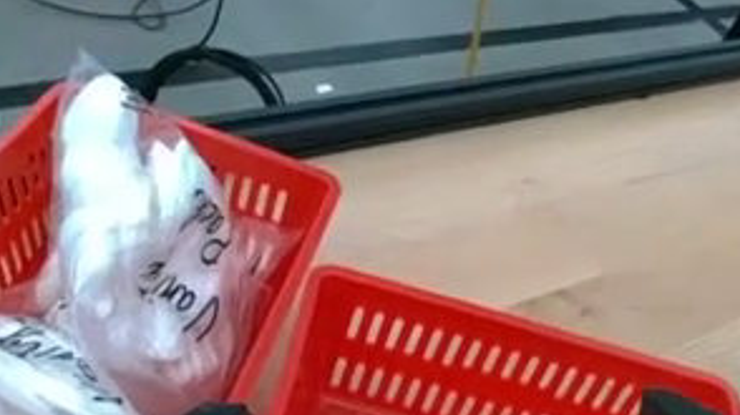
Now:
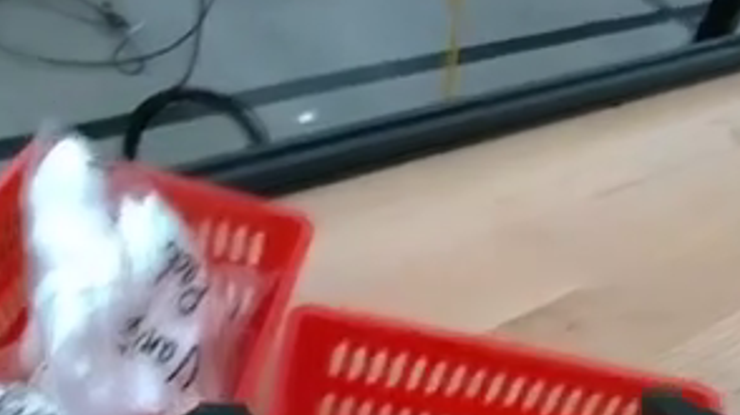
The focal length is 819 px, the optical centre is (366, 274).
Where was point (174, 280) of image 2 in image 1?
[199, 229]
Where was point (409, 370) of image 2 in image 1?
[425, 341]
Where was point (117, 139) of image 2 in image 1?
[136, 92]
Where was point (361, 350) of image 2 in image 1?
[378, 317]
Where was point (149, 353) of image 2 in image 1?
[169, 300]
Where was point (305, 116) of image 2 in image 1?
[324, 87]
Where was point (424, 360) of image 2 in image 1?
[440, 332]
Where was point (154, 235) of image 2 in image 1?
[183, 181]
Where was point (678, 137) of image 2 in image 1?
[705, 132]
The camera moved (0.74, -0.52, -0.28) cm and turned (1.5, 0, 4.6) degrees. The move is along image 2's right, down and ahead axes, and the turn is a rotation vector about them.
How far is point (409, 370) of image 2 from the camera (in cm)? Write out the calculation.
In image 1: (425, 341)
Lens distortion: small
With the camera's turn undone = (425, 341) rotated by (-1.5, 0, -4.6) degrees = (431, 358)
Disparity in x = 431 − 409 = 22 px
Pixels from centre = 431 − 366 = 65 px
Depth = (focal length × move right − pixels from centre × move ahead) ÷ disparity = (819 × 0.74 − 65 × (-0.28)) ÷ 22 = (606.06 − (-18.2)) ÷ 22 = 624.26 ÷ 22 = 28.4 cm
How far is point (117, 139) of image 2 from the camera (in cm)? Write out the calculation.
In image 1: (136, 92)
Lens distortion: small
With the camera's turn undone = (136, 92) rotated by (-1.5, 0, -4.6) degrees = (124, 133)
Disparity in x = 124 − 117 = 7 px, too small to triangulate
Depth ≈ 176.1 cm
